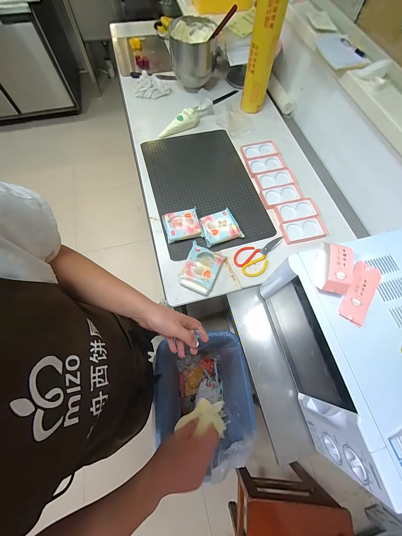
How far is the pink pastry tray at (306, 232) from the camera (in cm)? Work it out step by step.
Edges: (282, 235), (324, 226)
True size ≈ 15.6 cm
Apparent size = √((324 − 282)² + (235 − 226)²) = 43 px
Focal length ≈ 210 px
Distance from the camera = focal length × true size ÷ apparent size = 210 × 15.6 ÷ 43 = 76.2 cm
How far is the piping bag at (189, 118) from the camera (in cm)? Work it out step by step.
Edges: (158, 135), (211, 109)
True size ≈ 26.8 cm
Apparent size = √((211 − 158)² + (135 − 109)²) = 59 px
Distance from the camera = focal length × true size ÷ apparent size = 210 × 26.8 ÷ 59 = 95.4 cm
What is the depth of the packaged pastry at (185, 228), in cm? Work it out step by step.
Edges: (164, 229), (199, 221)
True size ≈ 12.4 cm
Apparent size = √((199 − 164)² + (229 − 221)²) = 36 px
Distance from the camera = focal length × true size ÷ apparent size = 210 × 12.4 ÷ 36 = 72.3 cm
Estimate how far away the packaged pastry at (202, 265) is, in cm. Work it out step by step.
Edges: (209, 249), (192, 290)
True size ≈ 14.6 cm
Apparent size = √((209 − 192)² + (290 − 249)²) = 44 px
Distance from the camera = focal length × true size ÷ apparent size = 210 × 14.6 ÷ 44 = 69.7 cm
